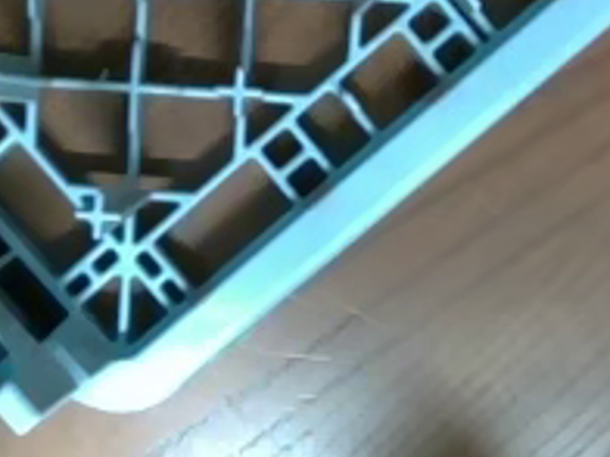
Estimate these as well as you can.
[request] Compute the depth of the point at 347,349 in camera coordinates. No need to be exact.
[reply] ~39 centimetres
[request] What is the direct line distance between the point at 347,349 and the point at 599,38? No need to be exact.
[reply] ~15 centimetres
[request] dist the point at 375,300 to the point at 250,365? No need to be exact.
[reply] ~5 centimetres
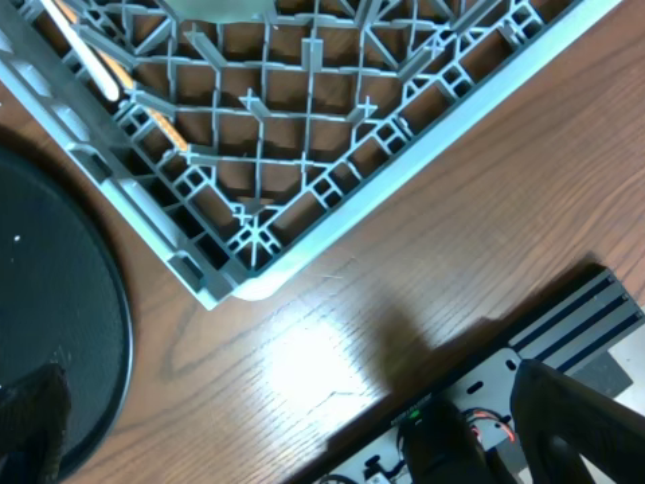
[request] Compute the depth of the point at 407,245 in camera coordinates. No need to be exact.
[reply] ~39 centimetres
[request] What is the direct line distance between the point at 407,245 and the point at 466,395? No need to be exact.
[reply] ~14 centimetres
[request] dist the point at 211,402 to the point at 55,402? No need to be exact.
[reply] ~35 centimetres
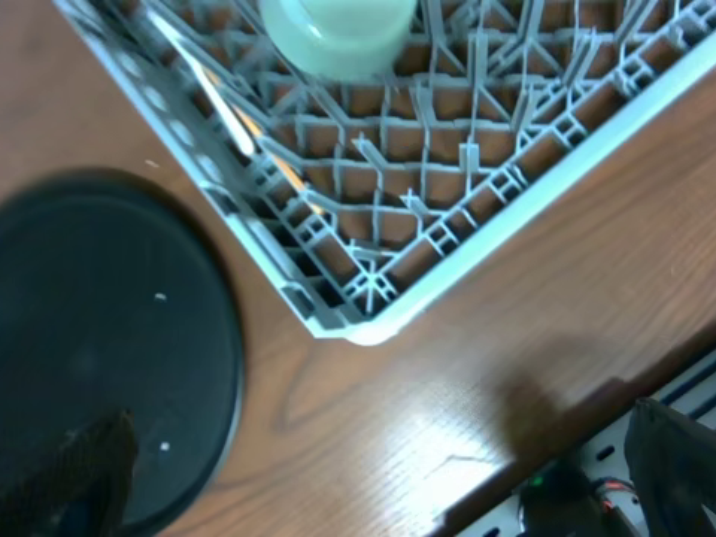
[request] Compute the depth of the point at 124,308 in camera coordinates. No need to be exact.
[reply] ~48 centimetres
[request] What is the direct line distance between the point at 23,412 and the point at 540,419? No need to be exact.
[reply] ~51 centimetres
[request] dist the point at 698,451 to the point at 41,306? No need to be exact.
[reply] ~57 centimetres
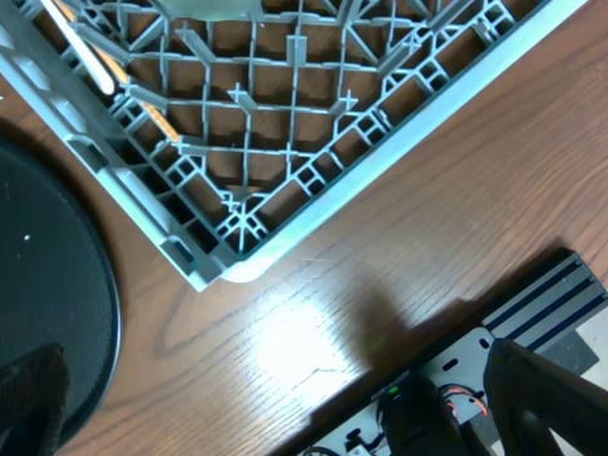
[request] Compute the depth of the point at 88,184 in camera coordinates. No need to be exact.
[reply] ~37 centimetres
[request] What is the direct line distance between the point at 120,275 and the point at 88,184? No need to be exact.
[reply] ~9 centimetres
[request] dist the point at 308,390 to the point at 82,210? No need to be exact.
[reply] ~28 centimetres
